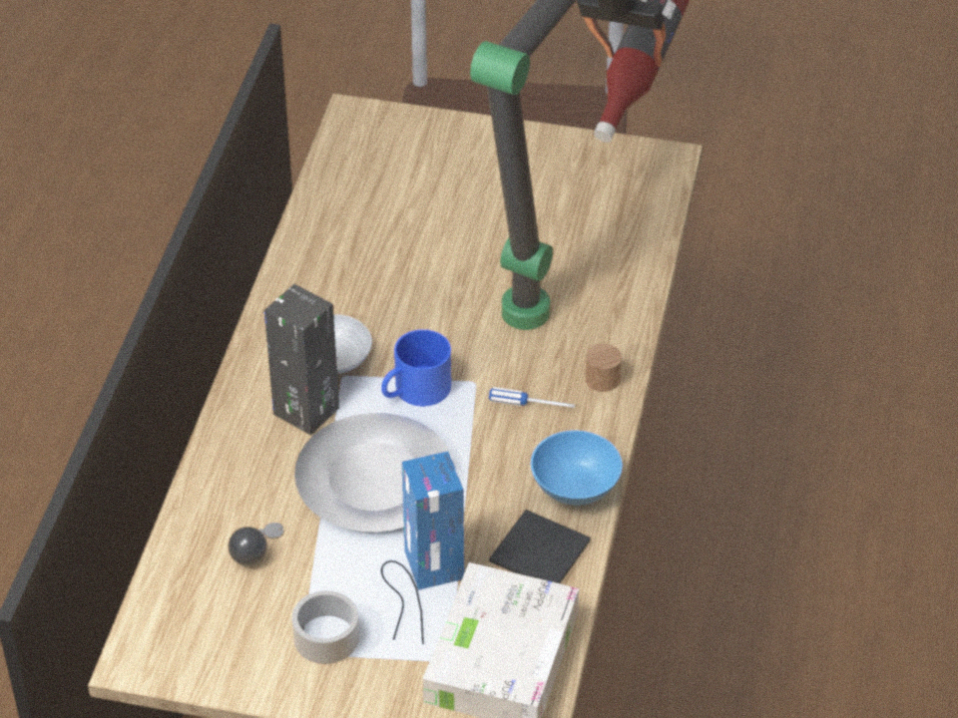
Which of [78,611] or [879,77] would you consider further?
[879,77]

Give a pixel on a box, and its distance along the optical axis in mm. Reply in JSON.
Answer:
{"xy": [501, 645], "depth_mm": 3149}

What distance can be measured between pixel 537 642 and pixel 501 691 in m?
0.095

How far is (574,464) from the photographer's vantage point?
344.9cm

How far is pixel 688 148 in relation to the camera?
396.8 centimetres

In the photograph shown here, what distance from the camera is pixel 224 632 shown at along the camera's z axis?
10.613ft

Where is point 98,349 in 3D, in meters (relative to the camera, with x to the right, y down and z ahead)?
(-0.771, -0.019, 4.705)

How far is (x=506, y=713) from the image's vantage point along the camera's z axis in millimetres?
3109

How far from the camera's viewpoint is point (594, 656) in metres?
4.163

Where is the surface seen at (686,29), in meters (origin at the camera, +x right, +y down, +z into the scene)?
(0.486, -0.774, 5.452)

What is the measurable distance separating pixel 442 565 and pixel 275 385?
411mm

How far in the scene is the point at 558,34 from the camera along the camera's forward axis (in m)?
5.438

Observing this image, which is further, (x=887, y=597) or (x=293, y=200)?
(x=887, y=597)

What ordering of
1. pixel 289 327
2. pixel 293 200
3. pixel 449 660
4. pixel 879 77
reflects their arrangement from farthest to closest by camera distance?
pixel 879 77 > pixel 293 200 > pixel 289 327 > pixel 449 660

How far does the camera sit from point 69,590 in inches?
130.76

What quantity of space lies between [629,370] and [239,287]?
0.776 m

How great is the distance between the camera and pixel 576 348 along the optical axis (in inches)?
142.85

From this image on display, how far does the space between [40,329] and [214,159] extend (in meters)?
1.129
